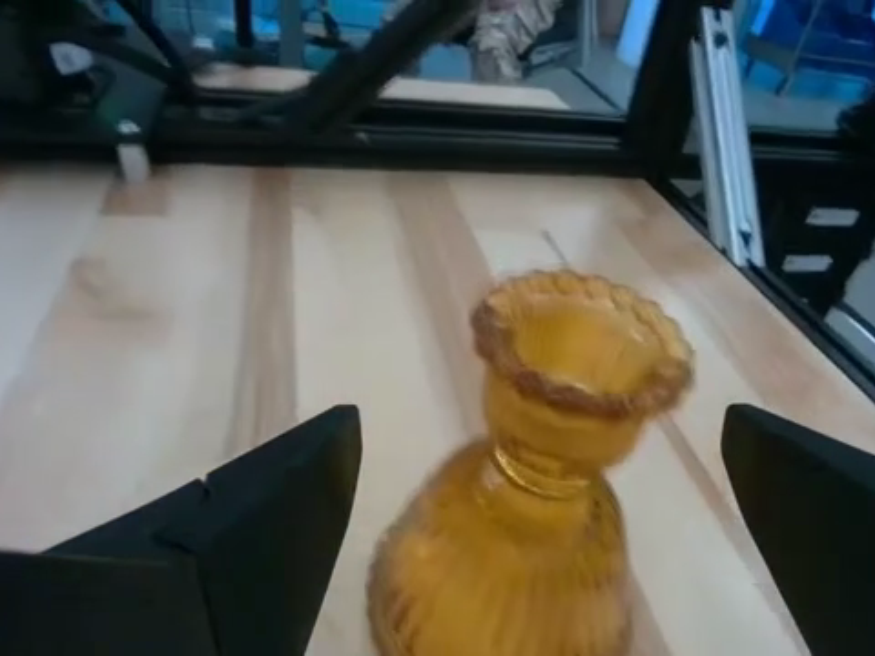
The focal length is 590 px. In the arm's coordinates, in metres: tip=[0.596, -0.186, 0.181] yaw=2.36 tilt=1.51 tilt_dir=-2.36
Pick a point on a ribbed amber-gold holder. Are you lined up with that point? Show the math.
Ribbed amber-gold holder: pixel (498, 582)
Where the gripper would land if lowered vertically: (547, 436)
Gap right in the image ≈ -0.006 m
Gap up in the image ≈ 0.004 m
Image right, in the arm's axes = (cos(yaw), sin(yaw)) = (cos(2.36), sin(2.36)) = (-0.710, 0.704)
Image up, in the arm's axes = (-sin(yaw), cos(yaw)) = (-0.704, -0.710)
Move = gap right × image right + gap up × image up = -0.006 × (-0.710, 0.704) + 0.004 × (-0.704, -0.710) = (0.001, -0.007) m
Goal = tip + move = (0.596, -0.186) + (0.001, -0.007) = (0.597, -0.193) m
Distance to move = √(0.001² + (-0.007)²) = 0.007 m
Lined up (within 0.02 m)? 0.007 < 0.02, so yes
